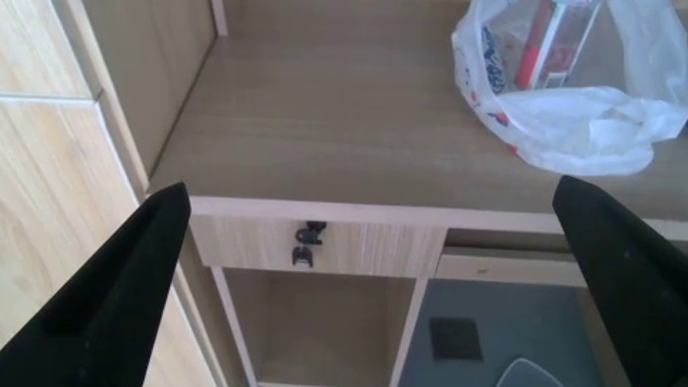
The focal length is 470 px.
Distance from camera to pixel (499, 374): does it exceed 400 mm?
yes
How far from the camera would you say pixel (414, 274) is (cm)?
It's roughly 61.6 cm from the lens.
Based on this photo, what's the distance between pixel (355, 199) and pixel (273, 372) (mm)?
About 533 mm, straight-line.
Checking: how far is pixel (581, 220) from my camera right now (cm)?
11.3 cm.
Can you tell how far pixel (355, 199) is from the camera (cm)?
Roughly 49.2 cm from the viewpoint.
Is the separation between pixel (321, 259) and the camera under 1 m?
yes
